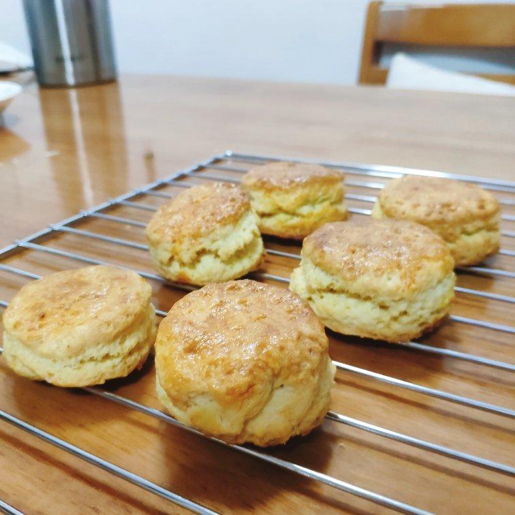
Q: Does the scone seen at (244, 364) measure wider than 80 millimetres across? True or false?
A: false
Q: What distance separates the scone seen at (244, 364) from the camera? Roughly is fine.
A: It's about 0.26 metres away.
